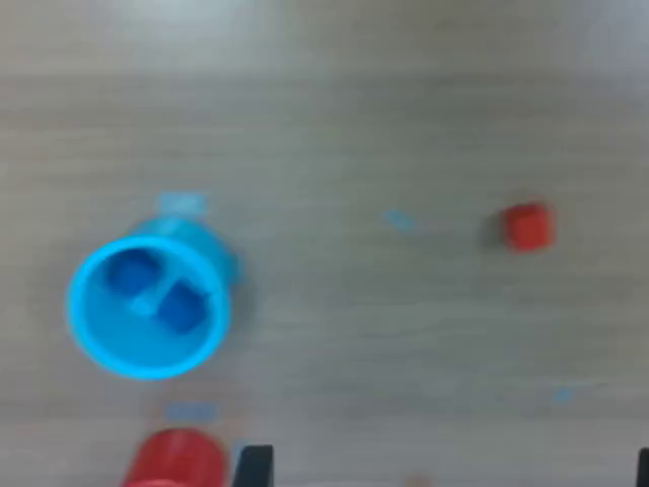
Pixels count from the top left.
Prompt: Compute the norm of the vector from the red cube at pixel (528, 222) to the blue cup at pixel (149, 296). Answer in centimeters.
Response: Taking depth into account, the red cube at pixel (528, 222) and the blue cup at pixel (149, 296) are 28.2 cm apart.

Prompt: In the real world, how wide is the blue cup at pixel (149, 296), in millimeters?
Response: A gripper closing on the blue cup at pixel (149, 296) needs an opening of about 117 mm.

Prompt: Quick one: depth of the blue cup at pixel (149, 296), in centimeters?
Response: From the lens, the blue cup at pixel (149, 296) is about 47.0 cm away.

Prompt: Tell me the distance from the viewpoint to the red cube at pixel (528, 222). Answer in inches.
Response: The camera sees the red cube at pixel (528, 222) at a depth of 17.0 in.

